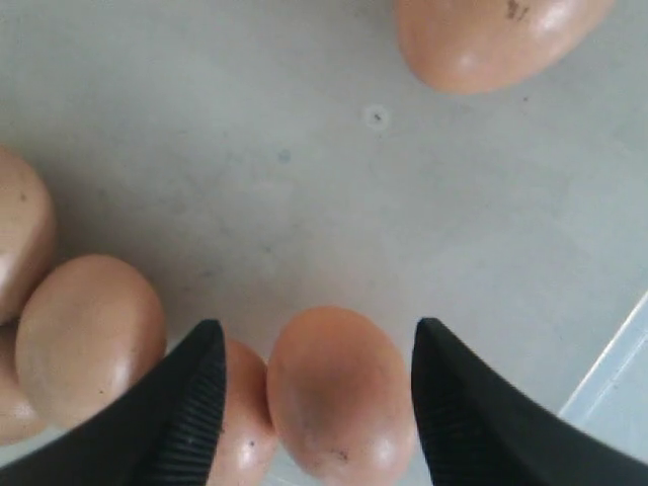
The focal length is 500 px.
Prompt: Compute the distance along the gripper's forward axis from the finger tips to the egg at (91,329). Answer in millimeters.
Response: 22

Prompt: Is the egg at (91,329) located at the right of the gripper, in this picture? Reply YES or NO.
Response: NO.

